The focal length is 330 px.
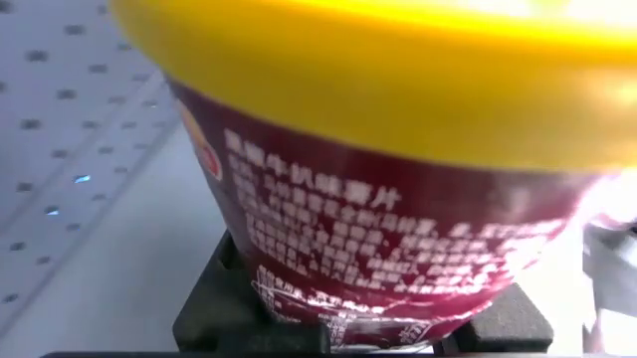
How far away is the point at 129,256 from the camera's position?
0.22 meters

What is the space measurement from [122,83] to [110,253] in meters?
0.12

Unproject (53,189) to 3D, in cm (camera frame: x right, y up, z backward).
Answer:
(-15.9, -0.1, -19.6)

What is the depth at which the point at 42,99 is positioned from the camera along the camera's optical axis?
0.575 ft

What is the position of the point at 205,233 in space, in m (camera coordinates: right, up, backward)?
(-0.078, -0.033, -0.231)

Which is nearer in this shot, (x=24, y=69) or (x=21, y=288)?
(x=24, y=69)

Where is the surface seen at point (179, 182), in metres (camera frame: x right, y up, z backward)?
(-0.107, 0.004, -0.254)

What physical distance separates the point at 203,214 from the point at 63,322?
0.10 m

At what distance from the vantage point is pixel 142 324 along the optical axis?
19.9cm

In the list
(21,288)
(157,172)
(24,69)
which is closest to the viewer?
(24,69)

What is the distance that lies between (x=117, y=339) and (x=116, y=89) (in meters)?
0.16

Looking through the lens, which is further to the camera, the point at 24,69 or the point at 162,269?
the point at 162,269

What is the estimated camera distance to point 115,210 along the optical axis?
23.8cm

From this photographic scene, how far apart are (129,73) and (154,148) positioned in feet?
0.21

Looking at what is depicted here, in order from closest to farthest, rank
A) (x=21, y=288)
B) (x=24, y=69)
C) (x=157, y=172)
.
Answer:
1. (x=24, y=69)
2. (x=21, y=288)
3. (x=157, y=172)

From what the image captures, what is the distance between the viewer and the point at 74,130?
7.79 inches

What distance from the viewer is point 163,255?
0.22 meters

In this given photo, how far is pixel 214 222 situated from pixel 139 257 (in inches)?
2.09

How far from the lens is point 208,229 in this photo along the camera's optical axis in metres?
0.23

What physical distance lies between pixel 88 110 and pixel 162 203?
7.8 cm

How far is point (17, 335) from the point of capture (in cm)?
19.4

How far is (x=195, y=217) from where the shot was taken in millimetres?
238
